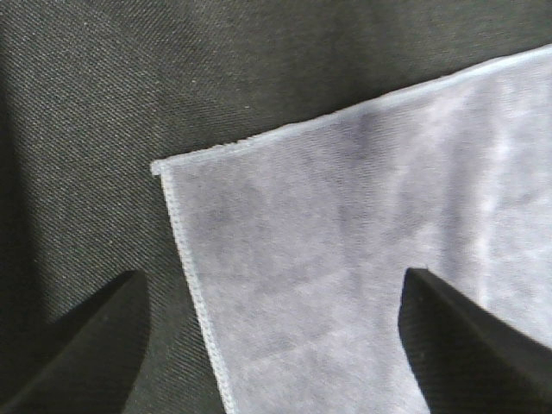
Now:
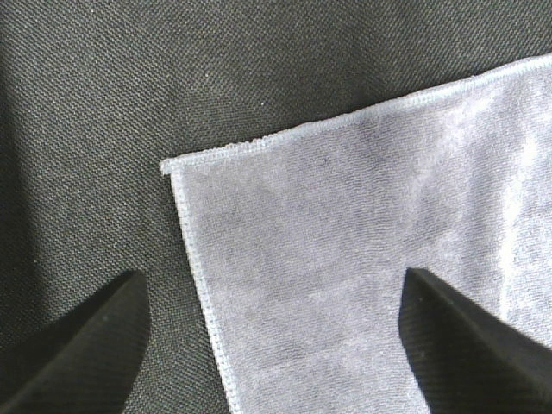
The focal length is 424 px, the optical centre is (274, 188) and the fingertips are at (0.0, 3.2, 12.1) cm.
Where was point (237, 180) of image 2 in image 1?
[225, 180]
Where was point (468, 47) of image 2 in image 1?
[440, 49]
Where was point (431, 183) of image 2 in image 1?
[409, 179]
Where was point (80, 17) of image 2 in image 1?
[74, 30]
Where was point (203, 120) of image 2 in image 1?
[191, 123]
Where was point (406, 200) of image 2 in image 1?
[386, 195]
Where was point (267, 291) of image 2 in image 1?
[257, 285]
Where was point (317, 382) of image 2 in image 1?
[307, 373]
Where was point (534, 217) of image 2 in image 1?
[508, 209]
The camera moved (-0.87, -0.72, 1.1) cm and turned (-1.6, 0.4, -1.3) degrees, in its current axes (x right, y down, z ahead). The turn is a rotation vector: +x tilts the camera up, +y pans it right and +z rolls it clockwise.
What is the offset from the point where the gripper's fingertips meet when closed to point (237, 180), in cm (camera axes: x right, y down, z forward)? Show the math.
Same point in image 1: (225, 180)
Lens distortion: small, but the shift is too small to rely on once the turn is undone
Estimated depth ~ 21.2 cm
Right of the camera = (x - centre x) * depth / focal length = (237 - 274) * 21.2 / 424 = -1.8 cm
Down from the camera = (y - centre y) * depth / focal length = (180 - 188) * 21.2 / 424 = -0.4 cm
From the fingertips = (right, down, depth) - fingertips = (-1.8, -0.4, 21.2) - (0.0, 3.2, 12.1) = (-1.8, -3.6, 9.1) cm
Would closing now pinch that exact spot? no
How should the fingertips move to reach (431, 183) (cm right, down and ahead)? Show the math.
Same point in image 1: (409, 179)
Lens distortion: small
Corrected for the turn = (409, 179) rotated by (1.6, -0.4, 1.3) degrees = (406, 170)
Disparity in x = 406 - 431 = -25 px
Pixels from centre = 406 - 274 = 132 px
Depth = (focal length * move right - pixels from centre * move ahead) / disparity = (424 * (-0.87) - 132 * 1.1) / (-25) = (-368.88 - 145.2) / (-25) = -514.08 / (-25) = 20.6 cm
Right of the camera = (x - centre x) * depth / focal length = (431 - 274) * 20.6 / 424 = 7.6 cm
Down from the camera = (y - centre y) * depth / focal length = (183 - 188) * 20.6 / 424 = -0.2 cm
From the fingertips = (right, down, depth) - fingertips = (7.6, -0.2, 20.6) - (0.0, 3.2, 12.1) = (7.6, -3.4, 8.5) cm
Would closing now pinch that exact spot? no
